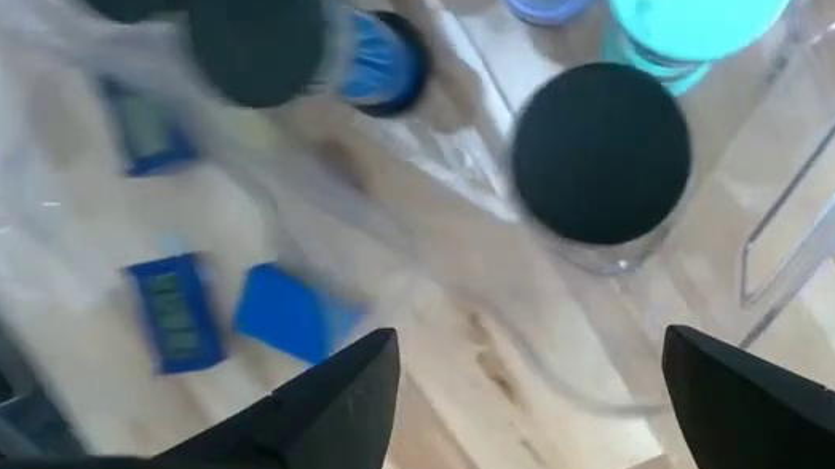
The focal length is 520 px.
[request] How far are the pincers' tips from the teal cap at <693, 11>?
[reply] 8.5 centimetres.
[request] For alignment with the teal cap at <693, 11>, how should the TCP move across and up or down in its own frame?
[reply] 3.7 centimetres right, 6.7 centimetres up.
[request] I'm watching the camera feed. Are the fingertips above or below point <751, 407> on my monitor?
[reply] Above.
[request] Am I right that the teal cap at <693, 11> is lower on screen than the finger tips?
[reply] No.
